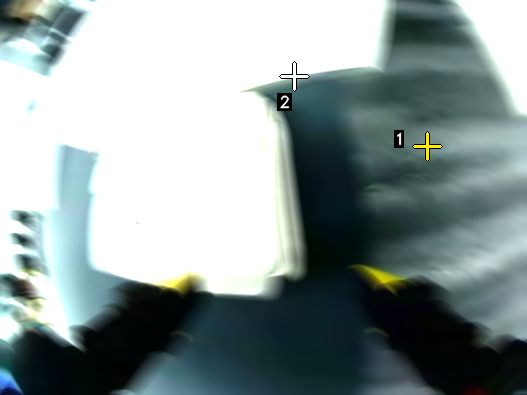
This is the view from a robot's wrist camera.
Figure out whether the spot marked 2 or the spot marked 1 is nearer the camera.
the spot marked 1

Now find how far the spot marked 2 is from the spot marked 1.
132 mm

